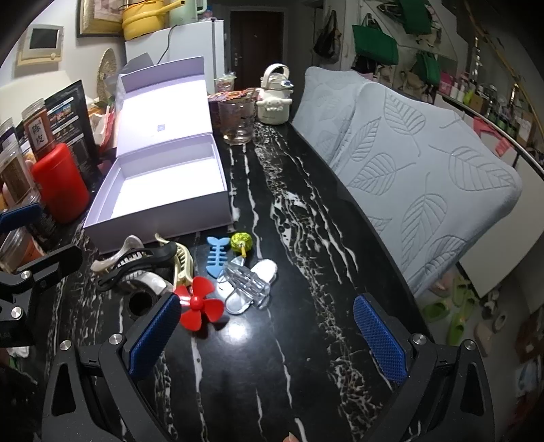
* **estimated depth of the black hair clip at (143,264):** 7.7 inches
* **the black marble table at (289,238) camera depth:** 11.0 inches
* **range to the open lavender box:** 13.6 inches
* **the yellow-green lollipop - width:** 1.1 inches
* **farther object (the white teapot | the red propeller):** the white teapot
